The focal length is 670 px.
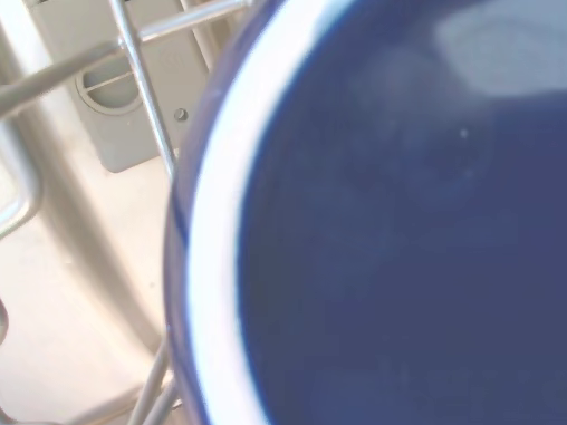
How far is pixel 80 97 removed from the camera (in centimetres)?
39.1

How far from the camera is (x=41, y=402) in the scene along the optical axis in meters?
0.432

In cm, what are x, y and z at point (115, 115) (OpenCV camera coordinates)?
(-9.9, -5.7, 40.0)

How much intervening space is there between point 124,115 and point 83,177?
0.045 meters

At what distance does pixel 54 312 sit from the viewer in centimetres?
41.5

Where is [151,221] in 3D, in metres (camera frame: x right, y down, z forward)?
(-0.083, 0.006, 0.425)

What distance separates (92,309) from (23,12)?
6.95 inches

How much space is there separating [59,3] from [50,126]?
6.9cm

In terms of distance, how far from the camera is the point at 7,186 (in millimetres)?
387

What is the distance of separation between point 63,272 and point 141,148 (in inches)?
3.44

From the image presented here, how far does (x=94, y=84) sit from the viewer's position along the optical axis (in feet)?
1.286

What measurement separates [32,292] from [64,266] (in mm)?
24

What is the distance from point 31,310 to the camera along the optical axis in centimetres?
41.2

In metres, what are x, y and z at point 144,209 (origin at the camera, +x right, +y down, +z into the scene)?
(-0.086, -0.002, 0.421)

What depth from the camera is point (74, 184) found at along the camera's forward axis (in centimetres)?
40.7

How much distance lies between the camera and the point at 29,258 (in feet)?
1.319

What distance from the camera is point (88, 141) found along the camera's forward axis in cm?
40.2
